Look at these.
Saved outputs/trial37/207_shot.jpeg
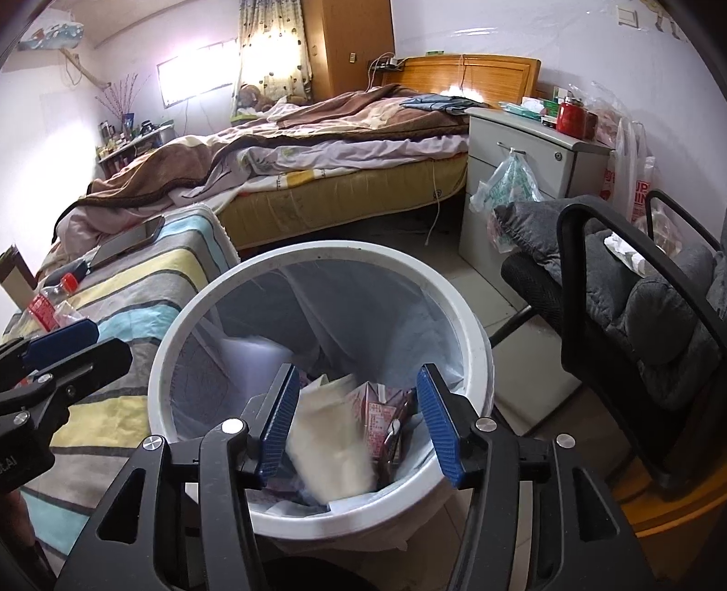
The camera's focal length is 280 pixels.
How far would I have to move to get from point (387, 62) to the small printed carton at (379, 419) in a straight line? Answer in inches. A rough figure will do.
85

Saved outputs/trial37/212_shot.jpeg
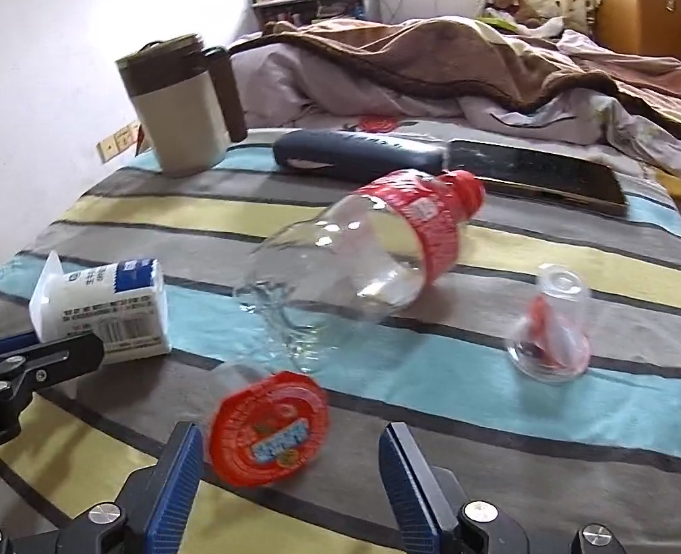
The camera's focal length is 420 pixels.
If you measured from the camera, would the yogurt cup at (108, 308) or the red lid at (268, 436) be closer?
red lid

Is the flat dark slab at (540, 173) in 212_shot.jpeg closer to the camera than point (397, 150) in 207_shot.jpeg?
Yes

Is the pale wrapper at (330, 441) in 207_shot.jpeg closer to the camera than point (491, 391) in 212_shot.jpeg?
No

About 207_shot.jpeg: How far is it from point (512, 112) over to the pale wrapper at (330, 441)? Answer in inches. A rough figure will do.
39

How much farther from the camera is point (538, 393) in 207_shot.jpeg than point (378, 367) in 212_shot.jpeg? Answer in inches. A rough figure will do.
18

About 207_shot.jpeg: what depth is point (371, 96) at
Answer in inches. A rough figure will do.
52

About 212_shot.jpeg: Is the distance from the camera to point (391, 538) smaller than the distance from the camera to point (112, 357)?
Yes

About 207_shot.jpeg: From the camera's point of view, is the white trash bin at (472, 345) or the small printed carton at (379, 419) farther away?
small printed carton

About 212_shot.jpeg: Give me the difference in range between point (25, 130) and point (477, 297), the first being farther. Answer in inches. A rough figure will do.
32

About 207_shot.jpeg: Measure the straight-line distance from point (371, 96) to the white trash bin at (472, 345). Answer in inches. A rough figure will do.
65

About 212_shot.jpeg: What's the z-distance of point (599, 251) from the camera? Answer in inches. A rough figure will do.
9

